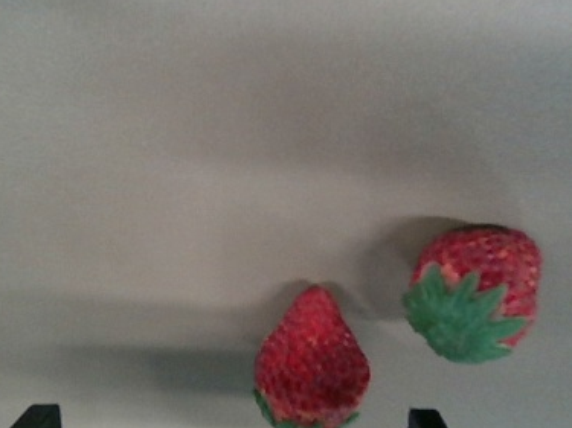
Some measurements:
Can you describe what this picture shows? Two red strawberries with green leaves, which look artificial, rest on a plain greyish surface, with two dark gripper tips visible at the bottom edge.
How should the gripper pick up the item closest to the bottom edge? Gently, by its sides
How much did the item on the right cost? The photo doesn't show its price, so I can't tell.
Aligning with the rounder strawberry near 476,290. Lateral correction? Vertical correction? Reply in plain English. The planar move that aligns the end effector with the rounder strawberry near 476,290 is 2.2 inches to the right and 1.7 inches up.
